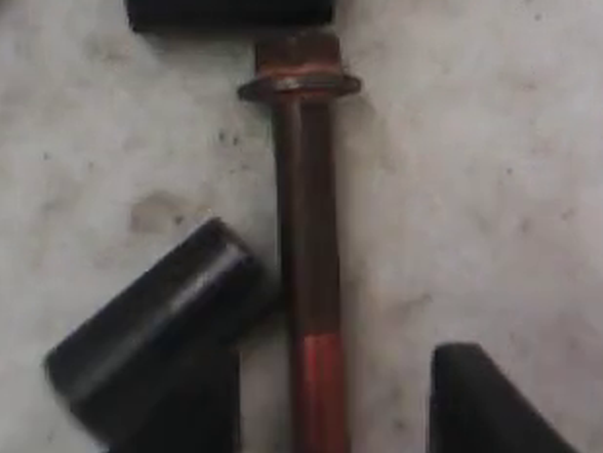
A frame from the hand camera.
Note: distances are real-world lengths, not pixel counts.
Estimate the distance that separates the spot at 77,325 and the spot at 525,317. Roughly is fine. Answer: About 8 centimeters apart.
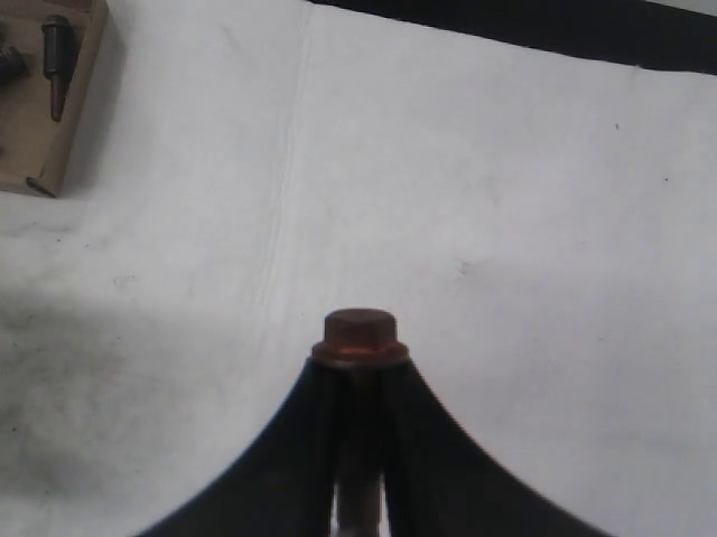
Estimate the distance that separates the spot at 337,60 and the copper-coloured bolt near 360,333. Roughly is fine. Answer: About 35 centimeters apart.
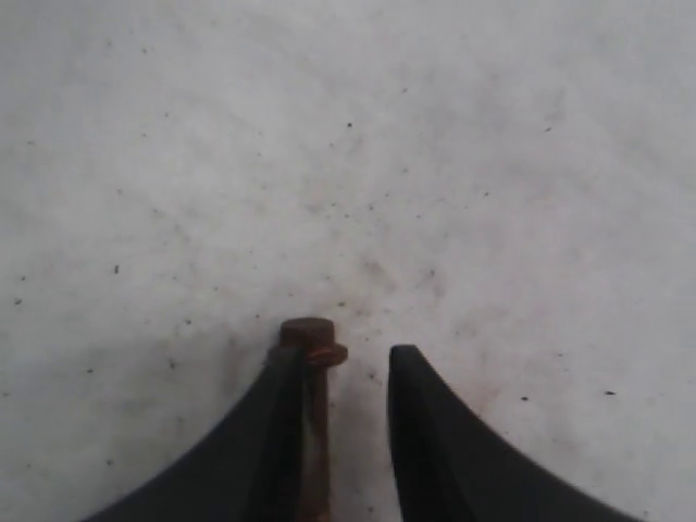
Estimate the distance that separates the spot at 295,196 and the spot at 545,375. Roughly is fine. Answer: About 9 centimeters apart.
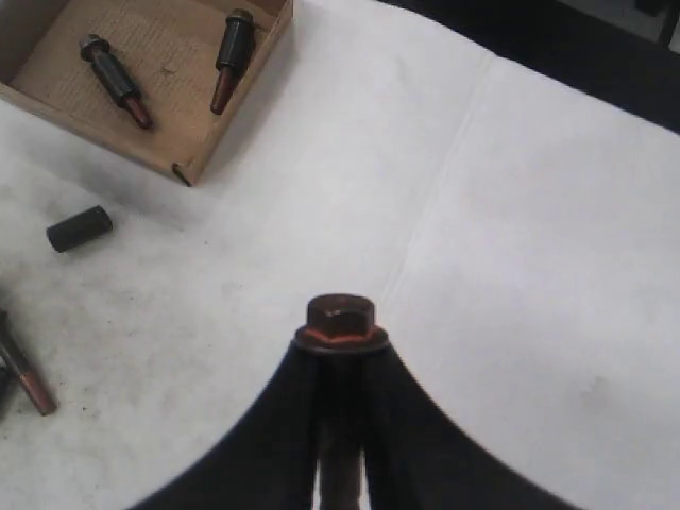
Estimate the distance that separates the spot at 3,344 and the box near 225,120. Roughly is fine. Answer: About 19 centimeters apart.
